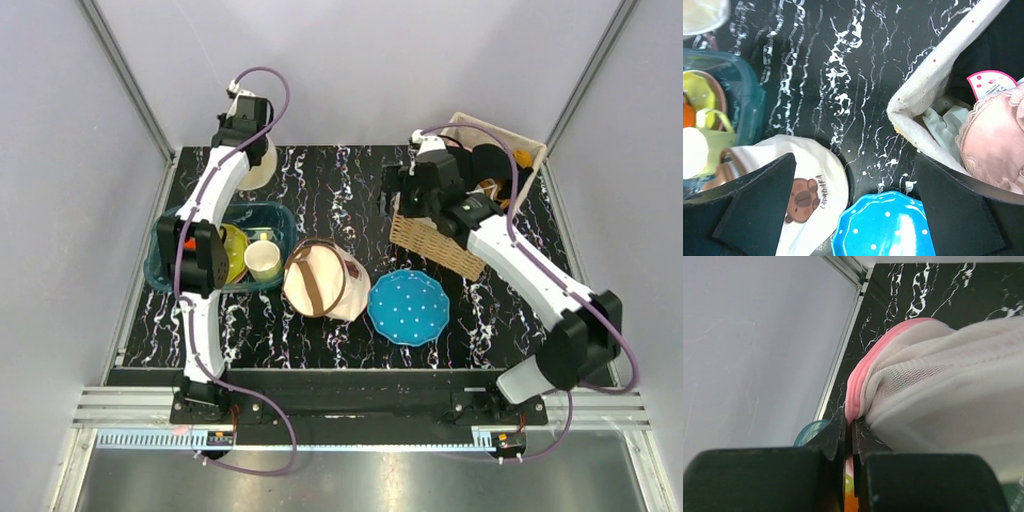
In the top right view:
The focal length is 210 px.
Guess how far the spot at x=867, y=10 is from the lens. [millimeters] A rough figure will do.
406 millimetres.

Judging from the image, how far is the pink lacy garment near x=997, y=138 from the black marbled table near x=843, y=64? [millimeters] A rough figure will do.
293 millimetres.

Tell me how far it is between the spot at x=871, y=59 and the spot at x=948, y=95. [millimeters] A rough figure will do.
158 millimetres.

